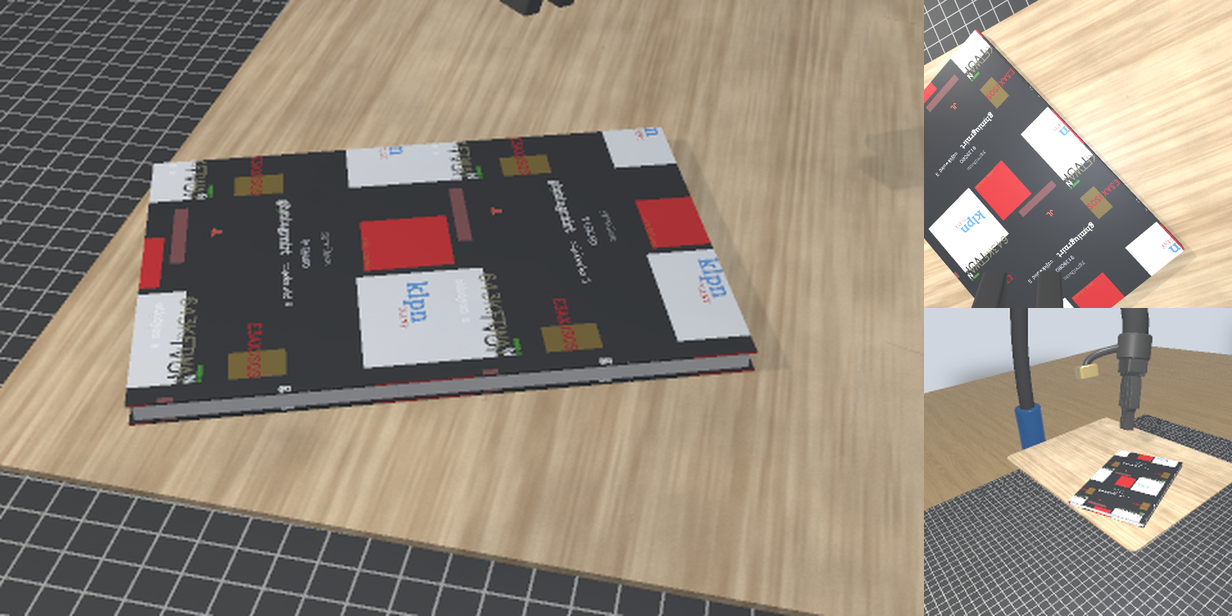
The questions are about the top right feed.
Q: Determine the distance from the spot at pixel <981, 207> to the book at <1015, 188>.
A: Roughly 0.033 m
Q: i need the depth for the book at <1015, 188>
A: Roughly 0.208 m
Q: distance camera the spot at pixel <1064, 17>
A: Roughly 0.205 m
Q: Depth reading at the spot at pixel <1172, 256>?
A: Roughly 0.194 m
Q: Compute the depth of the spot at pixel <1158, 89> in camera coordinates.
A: Roughly 0.199 m
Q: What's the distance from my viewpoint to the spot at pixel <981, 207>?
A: Roughly 0.213 m
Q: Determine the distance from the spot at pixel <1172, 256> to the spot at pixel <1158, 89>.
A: Roughly 0.119 m
